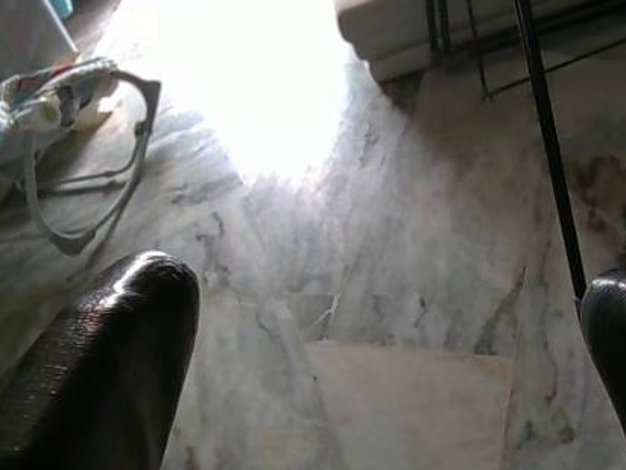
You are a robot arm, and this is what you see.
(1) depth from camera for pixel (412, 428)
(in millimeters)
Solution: 837 millimeters from the camera.
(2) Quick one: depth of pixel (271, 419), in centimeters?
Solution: I'd say 92.1 centimeters.
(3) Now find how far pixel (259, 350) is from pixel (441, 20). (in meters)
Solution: Roughly 0.767 meters in a straight line.
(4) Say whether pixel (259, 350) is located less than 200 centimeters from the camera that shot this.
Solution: Yes
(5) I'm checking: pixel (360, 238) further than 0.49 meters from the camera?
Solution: Yes
